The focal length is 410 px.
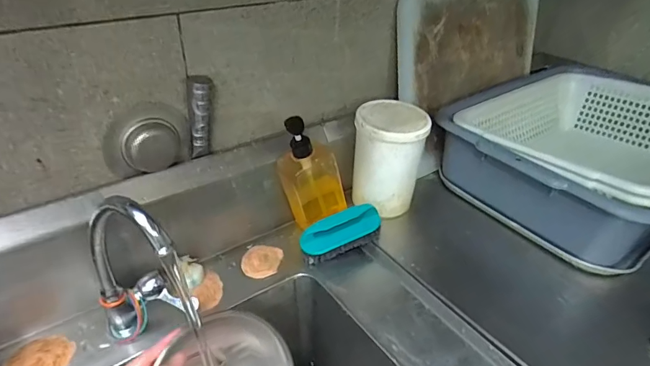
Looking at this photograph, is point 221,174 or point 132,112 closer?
point 132,112

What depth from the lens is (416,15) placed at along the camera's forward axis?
2.200ft

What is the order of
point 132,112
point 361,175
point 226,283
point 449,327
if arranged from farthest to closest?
point 361,175, point 226,283, point 449,327, point 132,112

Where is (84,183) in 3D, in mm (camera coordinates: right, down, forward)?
(-297, 1, 504)

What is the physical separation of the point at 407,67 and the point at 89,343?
0.62 m

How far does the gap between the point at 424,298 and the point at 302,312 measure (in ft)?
0.67

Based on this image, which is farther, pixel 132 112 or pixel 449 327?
pixel 449 327

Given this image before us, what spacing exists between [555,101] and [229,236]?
79.2 centimetres

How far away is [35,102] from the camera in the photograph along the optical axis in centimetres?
43.0

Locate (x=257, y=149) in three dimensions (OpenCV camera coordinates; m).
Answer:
(-0.102, -0.050, 0.614)

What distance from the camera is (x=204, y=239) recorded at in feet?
2.02

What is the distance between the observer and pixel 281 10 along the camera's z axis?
0.55 meters

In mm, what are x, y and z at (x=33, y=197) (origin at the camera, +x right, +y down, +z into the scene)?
(-339, 17, 474)

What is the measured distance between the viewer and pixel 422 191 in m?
0.83

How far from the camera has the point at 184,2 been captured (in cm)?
47.3

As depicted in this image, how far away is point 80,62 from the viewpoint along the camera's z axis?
440mm

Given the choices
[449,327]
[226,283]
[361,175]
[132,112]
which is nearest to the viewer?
[132,112]

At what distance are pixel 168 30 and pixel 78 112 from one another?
0.14 m

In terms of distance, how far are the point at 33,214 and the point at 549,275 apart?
713 millimetres

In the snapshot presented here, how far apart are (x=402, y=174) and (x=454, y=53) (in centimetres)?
27.2

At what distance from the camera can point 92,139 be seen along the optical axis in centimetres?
48.3

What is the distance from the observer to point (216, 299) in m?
0.57

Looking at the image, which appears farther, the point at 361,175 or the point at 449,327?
the point at 361,175
